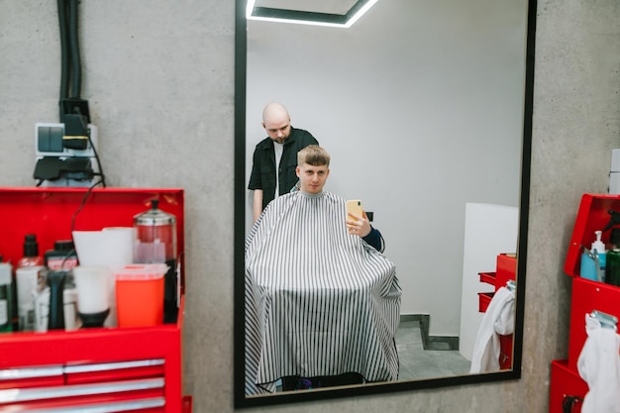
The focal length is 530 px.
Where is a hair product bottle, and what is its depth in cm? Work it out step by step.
Location: (26, 284)
Edge pixels: (21, 330), (32, 234)
Size in pixels = sqrt((32 - 21)^2 + (330 - 234)^2) = 97 px
Physical size: about 21.0 cm
Distance from the camera = focal length * physical size / size in pixels = 530 * 21.0 / 97 = 114.7 cm
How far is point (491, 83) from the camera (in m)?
1.70
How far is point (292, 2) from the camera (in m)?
1.49
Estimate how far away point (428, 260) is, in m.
1.67
